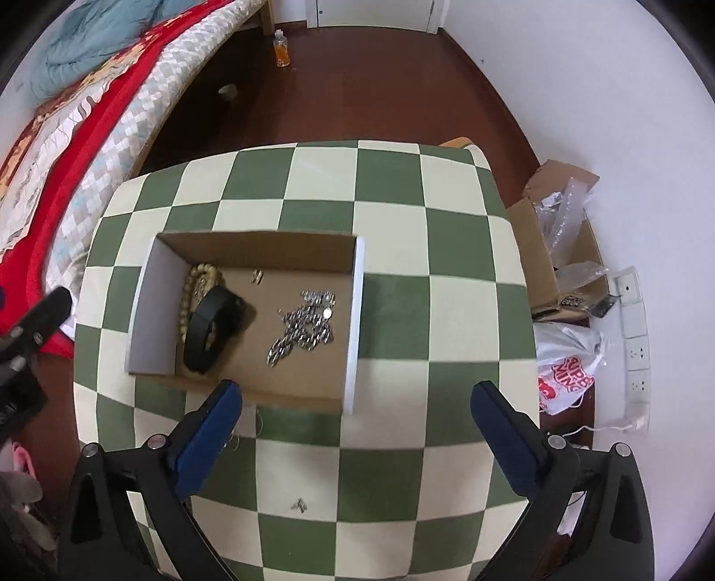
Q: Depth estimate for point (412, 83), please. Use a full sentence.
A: From the viewpoint of this photo, point (412, 83) is 93.9 cm away.
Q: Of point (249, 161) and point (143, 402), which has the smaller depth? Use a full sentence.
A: In the comparison between point (249, 161) and point (143, 402), the closer to the camera is point (143, 402).
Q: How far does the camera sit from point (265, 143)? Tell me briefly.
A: The scene depth at point (265, 143) is 80.6 cm.
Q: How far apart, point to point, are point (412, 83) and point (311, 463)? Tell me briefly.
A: Going straight from point (412, 83) to point (311, 463) covers 138.7 cm.
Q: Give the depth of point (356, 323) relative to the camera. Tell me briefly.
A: The camera's distance to point (356, 323) comes out to 16.6 cm.
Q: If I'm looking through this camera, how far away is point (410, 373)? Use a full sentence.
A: From the viewpoint of this photo, point (410, 373) is 22.7 cm away.
